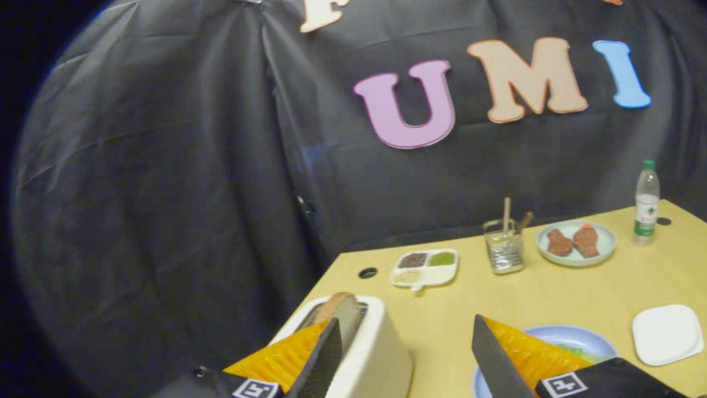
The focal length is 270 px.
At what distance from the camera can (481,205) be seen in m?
0.822

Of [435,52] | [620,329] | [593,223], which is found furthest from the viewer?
[435,52]

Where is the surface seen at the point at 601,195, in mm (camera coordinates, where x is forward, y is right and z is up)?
(647, 861, 39)

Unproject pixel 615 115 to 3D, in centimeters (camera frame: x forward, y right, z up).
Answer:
(55.7, 88.5, 38.0)

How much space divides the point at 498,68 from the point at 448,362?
91.9 cm

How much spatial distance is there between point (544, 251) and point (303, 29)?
3.811 ft

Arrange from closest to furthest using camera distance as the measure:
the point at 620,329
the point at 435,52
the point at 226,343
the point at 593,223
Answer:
the point at 620,329, the point at 593,223, the point at 226,343, the point at 435,52

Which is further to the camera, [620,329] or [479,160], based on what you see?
[479,160]

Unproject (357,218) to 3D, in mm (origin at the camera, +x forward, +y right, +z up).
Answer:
(972, 12, -79)

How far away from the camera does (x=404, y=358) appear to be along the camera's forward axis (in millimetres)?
304

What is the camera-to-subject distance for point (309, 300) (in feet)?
2.161

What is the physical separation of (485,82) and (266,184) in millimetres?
808

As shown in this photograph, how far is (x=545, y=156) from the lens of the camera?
705 mm

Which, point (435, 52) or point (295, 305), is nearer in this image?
point (435, 52)

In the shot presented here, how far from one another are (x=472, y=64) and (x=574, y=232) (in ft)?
2.190

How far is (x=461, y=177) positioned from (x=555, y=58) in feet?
2.004

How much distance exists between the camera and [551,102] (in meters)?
0.649

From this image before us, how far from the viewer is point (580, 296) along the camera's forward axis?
32.7cm

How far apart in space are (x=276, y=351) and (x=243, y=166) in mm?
830

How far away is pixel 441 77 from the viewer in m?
0.752

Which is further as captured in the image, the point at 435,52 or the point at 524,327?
the point at 435,52

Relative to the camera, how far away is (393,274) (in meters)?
0.640

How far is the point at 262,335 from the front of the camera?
74.5cm
